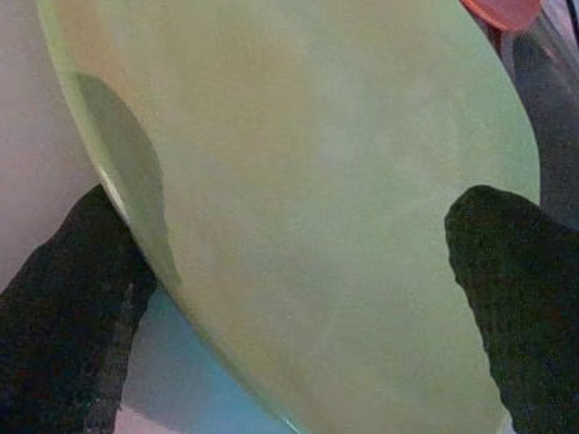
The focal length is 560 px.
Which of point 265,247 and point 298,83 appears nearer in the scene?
point 265,247

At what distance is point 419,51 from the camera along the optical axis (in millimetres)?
224

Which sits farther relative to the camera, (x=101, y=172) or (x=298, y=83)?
(x=298, y=83)

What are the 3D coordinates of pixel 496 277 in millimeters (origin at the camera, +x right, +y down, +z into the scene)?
(31, 9, 88)

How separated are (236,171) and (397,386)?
6.2cm

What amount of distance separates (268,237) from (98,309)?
0.06 meters

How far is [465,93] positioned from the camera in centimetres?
23.4

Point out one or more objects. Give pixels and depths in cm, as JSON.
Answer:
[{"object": "plate", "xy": [308, 123], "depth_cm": 15.7}]

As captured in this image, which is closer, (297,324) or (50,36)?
(50,36)

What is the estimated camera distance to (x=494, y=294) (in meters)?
0.09

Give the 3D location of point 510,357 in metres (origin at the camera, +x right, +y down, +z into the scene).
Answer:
(0.032, 0.020, 0.084)

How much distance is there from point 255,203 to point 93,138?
5.0 centimetres

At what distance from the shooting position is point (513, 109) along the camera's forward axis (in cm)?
24.8

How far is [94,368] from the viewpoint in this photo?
0.07 metres

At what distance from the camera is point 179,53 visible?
0.12 metres

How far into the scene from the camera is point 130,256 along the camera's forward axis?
8.1cm

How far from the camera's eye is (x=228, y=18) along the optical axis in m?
0.14

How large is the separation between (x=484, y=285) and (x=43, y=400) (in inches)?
2.60
